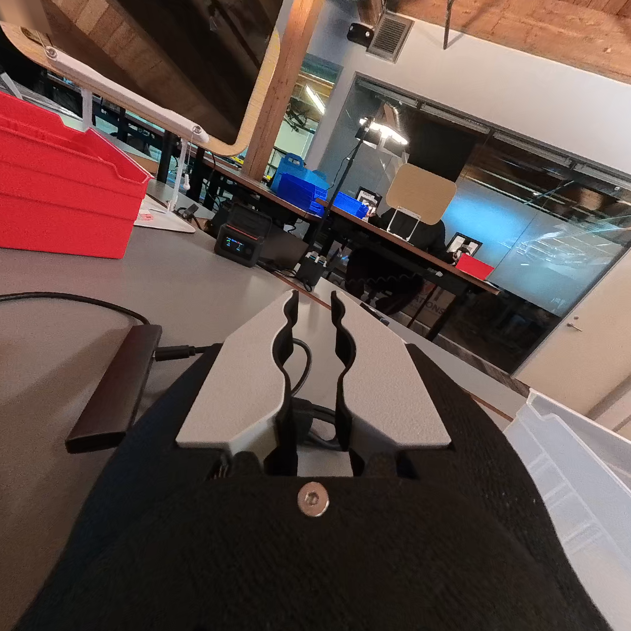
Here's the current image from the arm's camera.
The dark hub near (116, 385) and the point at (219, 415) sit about 0.11 meters from each other.
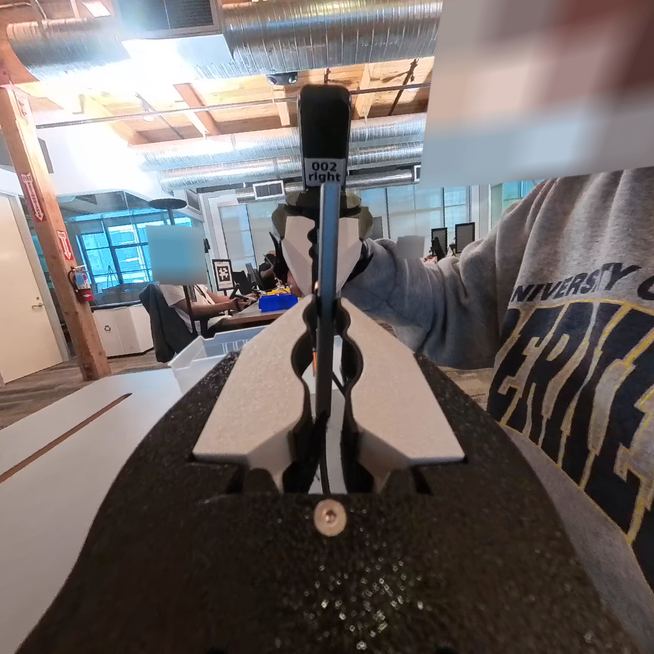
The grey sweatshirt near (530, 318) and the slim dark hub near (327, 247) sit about 0.27 meters from each other.
